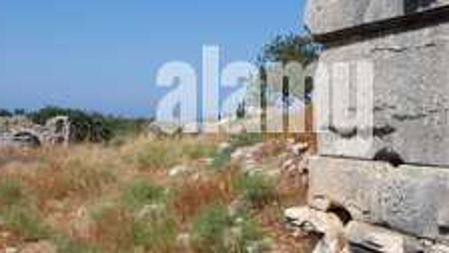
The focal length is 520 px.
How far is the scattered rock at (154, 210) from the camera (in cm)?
679.3
